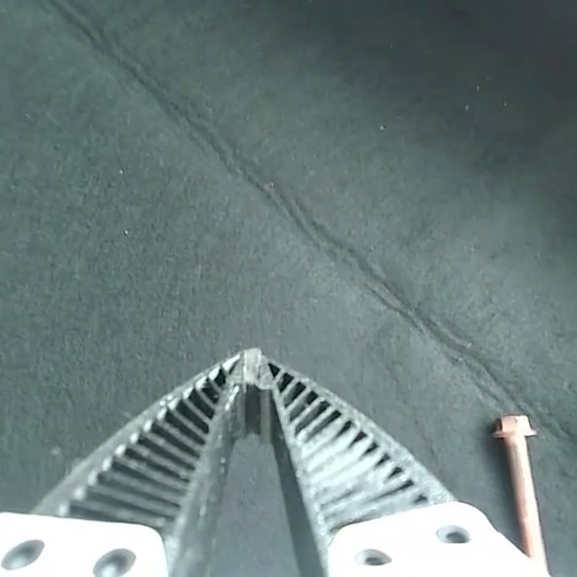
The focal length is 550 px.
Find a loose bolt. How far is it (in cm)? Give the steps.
Pixel: (518, 488)
Edge pixels: (510, 415), (545, 552)
Apparent size = sqrt((545 - 510)^2 + (552 - 415)^2) = 141 px
Actual size ≈ 6.0 cm
Distance from the camera = focal length * actual size / apparent size = 550 * 6.0 / 141 = 23.4 cm
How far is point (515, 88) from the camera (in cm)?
32.3
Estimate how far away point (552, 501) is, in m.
0.25
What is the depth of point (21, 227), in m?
0.26
